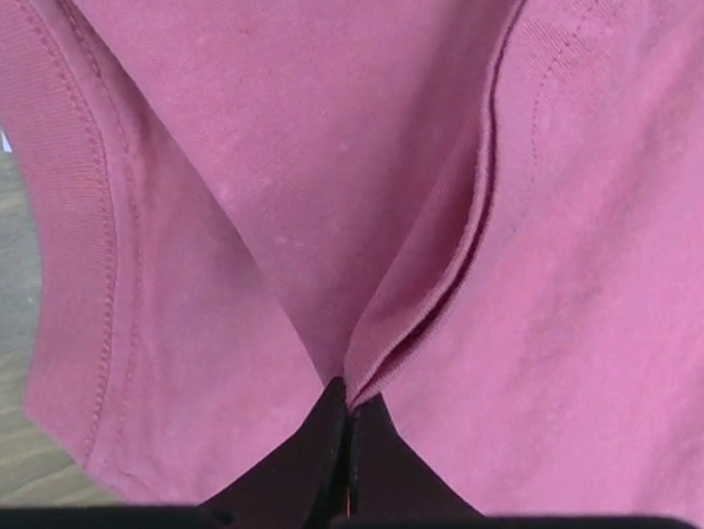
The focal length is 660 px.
Q1. Distance of the surface at column 348, row 436 from the lens?
A1. That's 0.107 metres.

Q2. I need the actual distance from the surface at column 64, row 283 to the surface at column 437, row 153, not the on-screen one.
A2. Around 0.115 metres, point to point.

Q3. If I drew a straight line from the surface at column 678, row 236 to the surface at column 674, row 149, how long would it be?
A3. About 0.032 metres, straight-line.

Q4. Camera distance of the surface at column 437, row 153?
A4. Depth: 0.200 metres.

